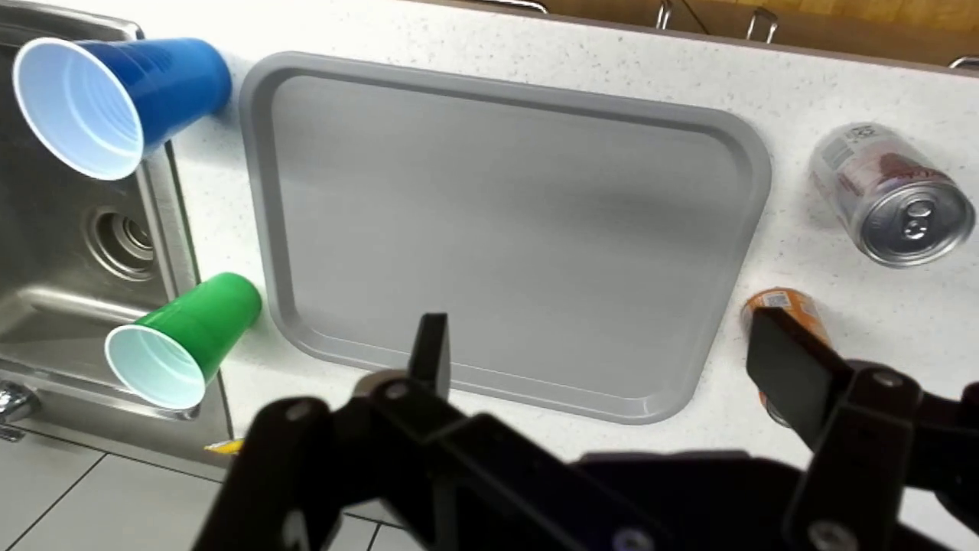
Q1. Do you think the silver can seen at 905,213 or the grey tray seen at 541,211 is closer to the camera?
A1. The silver can is closer.

